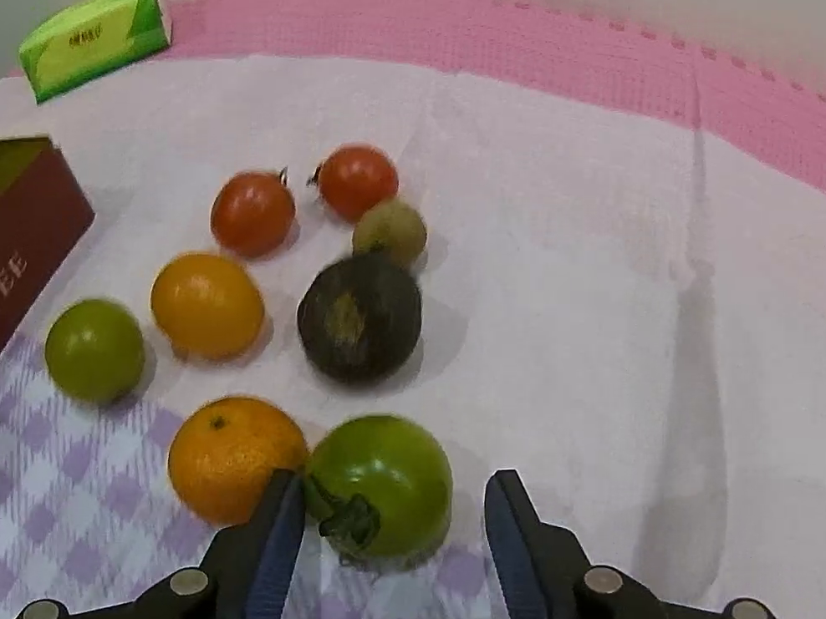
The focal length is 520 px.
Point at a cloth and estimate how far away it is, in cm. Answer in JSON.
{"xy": [719, 372], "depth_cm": 15.1}
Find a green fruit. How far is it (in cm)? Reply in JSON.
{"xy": [96, 346], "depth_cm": 14.4}
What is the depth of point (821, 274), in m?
0.17
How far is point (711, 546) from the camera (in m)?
0.12
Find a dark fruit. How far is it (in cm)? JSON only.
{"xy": [361, 308], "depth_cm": 14.6}
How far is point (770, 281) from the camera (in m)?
0.17
